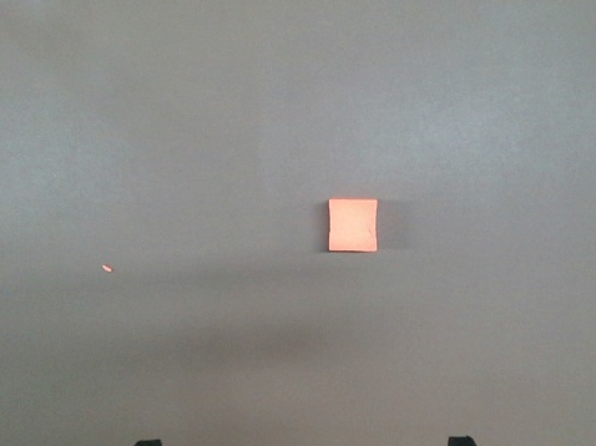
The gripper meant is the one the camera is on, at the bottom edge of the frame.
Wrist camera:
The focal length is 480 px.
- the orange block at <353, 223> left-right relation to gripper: Right
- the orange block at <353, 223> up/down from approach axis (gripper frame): 2.6 inches up
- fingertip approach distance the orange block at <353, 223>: 17.4 inches
